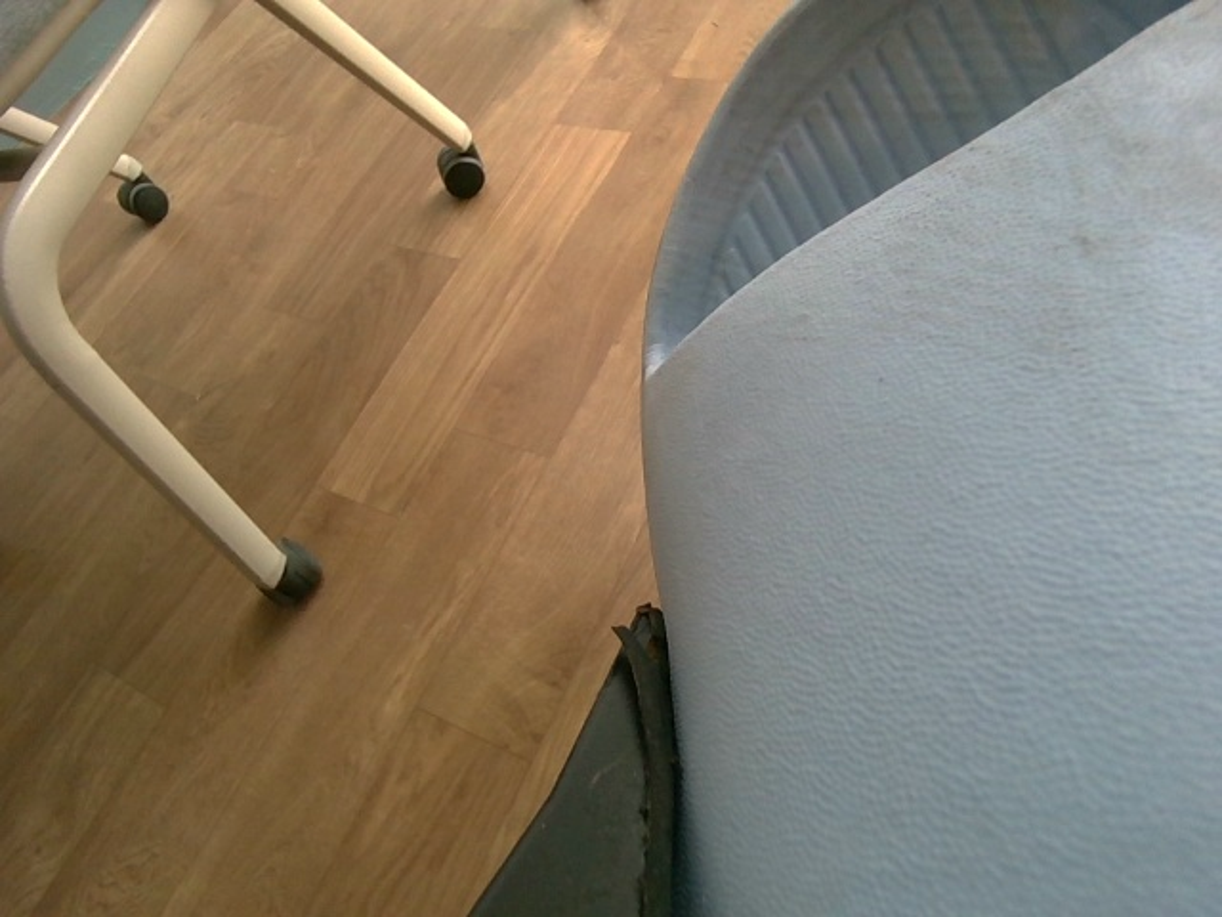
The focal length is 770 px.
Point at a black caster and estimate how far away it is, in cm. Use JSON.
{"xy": [302, 572], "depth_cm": 68.9}
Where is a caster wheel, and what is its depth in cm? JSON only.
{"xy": [461, 170], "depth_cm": 92.6}
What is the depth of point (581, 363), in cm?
74.8
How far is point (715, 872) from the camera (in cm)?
6.6
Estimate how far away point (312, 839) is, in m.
0.590
